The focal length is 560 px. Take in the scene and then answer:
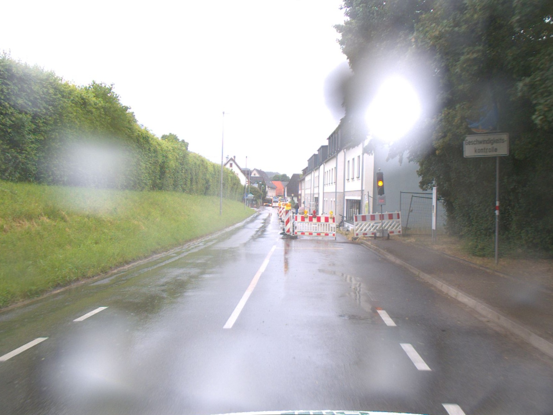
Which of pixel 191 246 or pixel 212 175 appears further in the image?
pixel 212 175

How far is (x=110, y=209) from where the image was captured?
19.1 m

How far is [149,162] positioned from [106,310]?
25.1m

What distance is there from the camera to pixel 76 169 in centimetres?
2216

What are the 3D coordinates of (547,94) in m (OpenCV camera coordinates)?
(3.40, -1.35, 6.89)

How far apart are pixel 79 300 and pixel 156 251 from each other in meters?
6.45

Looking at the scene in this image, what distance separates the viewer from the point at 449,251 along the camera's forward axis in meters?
16.4

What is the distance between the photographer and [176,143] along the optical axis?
41281 millimetres

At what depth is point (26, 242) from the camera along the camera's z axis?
11.6 meters

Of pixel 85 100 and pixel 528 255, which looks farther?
pixel 85 100

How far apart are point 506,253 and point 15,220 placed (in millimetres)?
11802

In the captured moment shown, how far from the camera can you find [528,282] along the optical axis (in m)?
10.1

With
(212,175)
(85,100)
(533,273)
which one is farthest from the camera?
(212,175)

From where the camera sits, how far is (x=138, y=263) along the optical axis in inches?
605

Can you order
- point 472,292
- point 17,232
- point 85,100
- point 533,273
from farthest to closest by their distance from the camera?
point 85,100
point 17,232
point 533,273
point 472,292

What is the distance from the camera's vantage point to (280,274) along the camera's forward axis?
87.6 ft

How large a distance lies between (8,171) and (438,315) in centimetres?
1385

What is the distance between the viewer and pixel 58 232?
525 inches

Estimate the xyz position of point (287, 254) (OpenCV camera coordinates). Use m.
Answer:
(0.55, 2.15, 27.01)

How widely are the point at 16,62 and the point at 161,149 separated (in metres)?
18.7

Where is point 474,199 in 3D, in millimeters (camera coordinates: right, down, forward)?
(5835, -242, 16249)

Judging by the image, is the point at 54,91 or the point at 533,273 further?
the point at 54,91

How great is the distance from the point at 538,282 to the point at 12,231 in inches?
409
